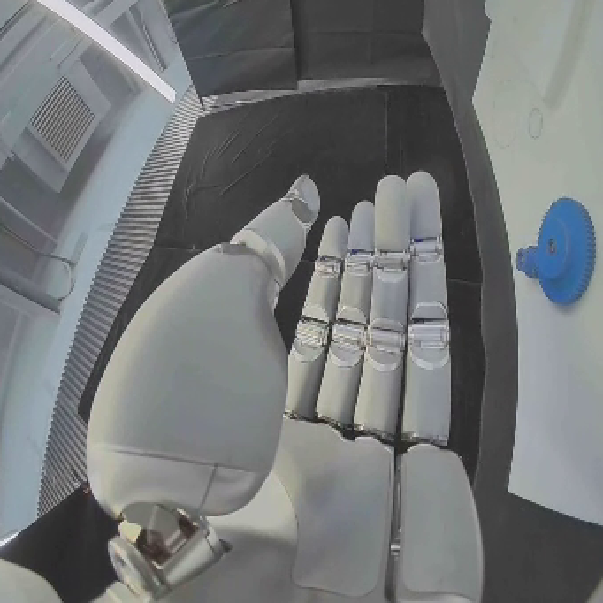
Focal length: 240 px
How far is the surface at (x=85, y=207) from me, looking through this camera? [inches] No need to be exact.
49 inches
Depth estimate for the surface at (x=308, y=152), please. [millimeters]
907 millimeters
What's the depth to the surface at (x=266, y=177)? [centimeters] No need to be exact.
94 centimeters
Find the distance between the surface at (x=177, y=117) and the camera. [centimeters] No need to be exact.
135 centimeters
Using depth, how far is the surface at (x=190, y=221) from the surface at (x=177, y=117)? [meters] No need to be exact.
0.89 meters
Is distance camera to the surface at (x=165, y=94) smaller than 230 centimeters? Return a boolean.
true
